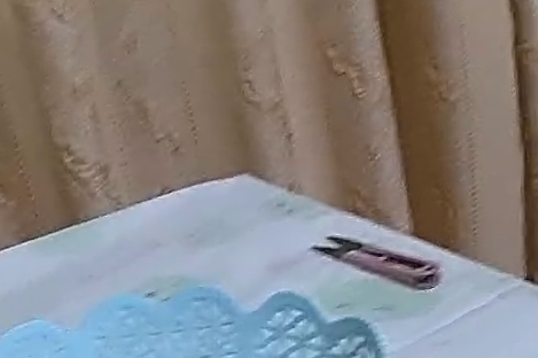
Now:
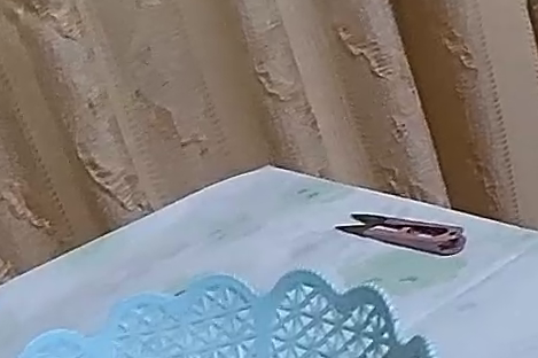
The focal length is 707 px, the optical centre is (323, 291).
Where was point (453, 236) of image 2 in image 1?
[430, 272]
